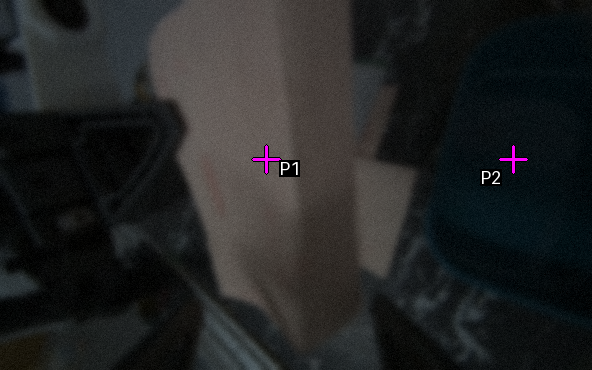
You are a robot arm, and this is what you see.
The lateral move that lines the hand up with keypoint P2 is 25 centimeters to the right.
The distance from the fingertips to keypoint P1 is 6 centimeters.
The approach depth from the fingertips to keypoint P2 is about 16 centimeters.
